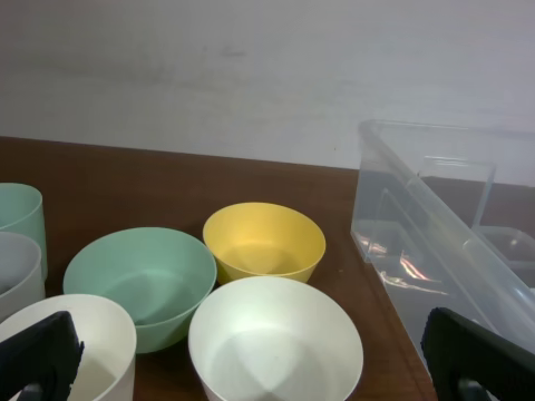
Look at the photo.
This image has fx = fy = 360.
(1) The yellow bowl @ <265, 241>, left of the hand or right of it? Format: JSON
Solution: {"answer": "right"}
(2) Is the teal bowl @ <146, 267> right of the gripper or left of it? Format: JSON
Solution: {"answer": "left"}
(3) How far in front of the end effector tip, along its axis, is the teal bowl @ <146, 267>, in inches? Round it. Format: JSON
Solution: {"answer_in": 8}
